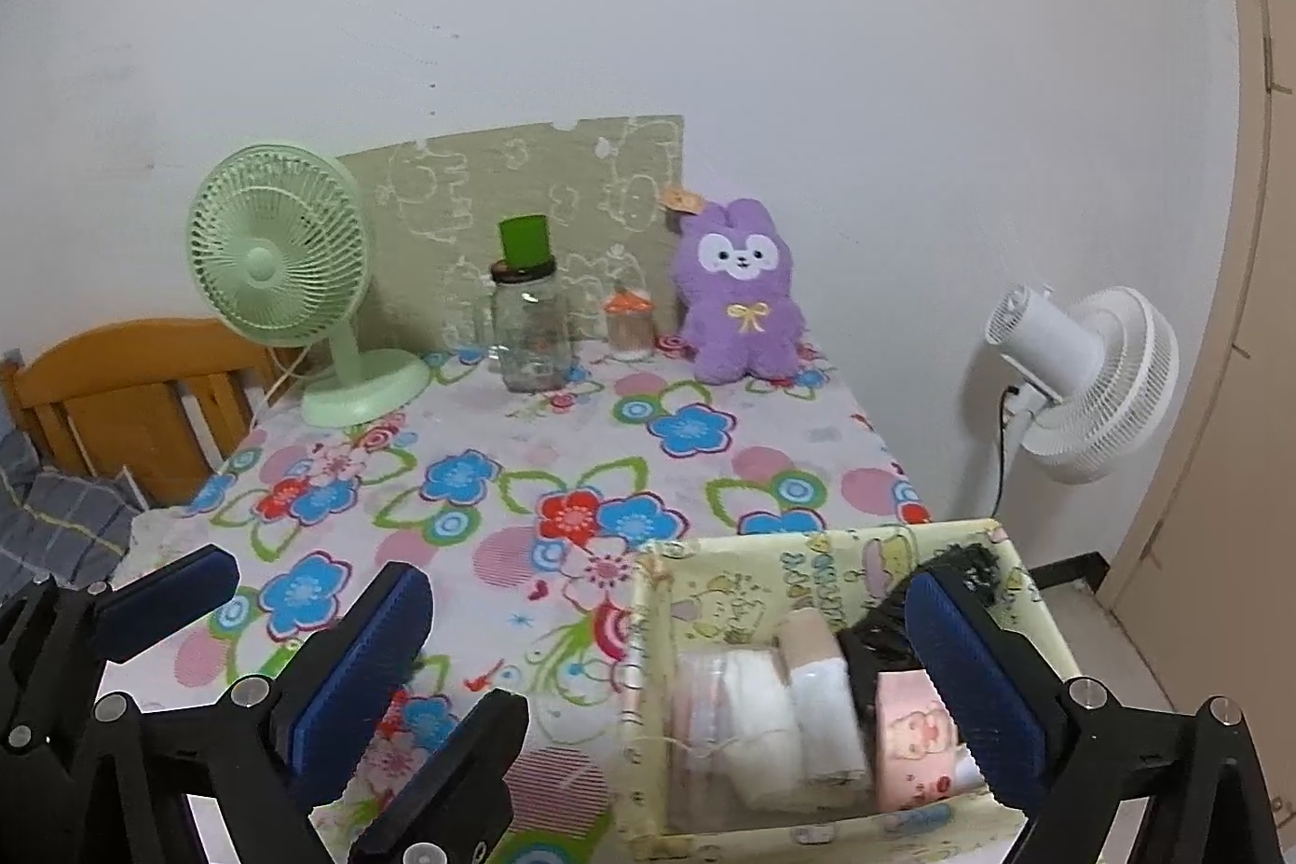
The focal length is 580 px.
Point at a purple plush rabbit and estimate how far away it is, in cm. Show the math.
Location: (743, 294)
Edges: (683, 300), (790, 284)
Size in pixels = √((790 - 683)² + (300 - 284)²) = 108 px
Actual size ≈ 12.3 cm
Depth = focal length · actual size / size in pixels = 580 · 12.3 / 108 = 66.1 cm
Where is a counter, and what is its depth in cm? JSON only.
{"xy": [524, 458], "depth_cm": 52.2}
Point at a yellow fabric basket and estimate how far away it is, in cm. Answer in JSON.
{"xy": [766, 854], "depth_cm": 14.3}
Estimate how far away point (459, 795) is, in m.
0.073
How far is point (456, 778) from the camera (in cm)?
7.6
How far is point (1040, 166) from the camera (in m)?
0.664
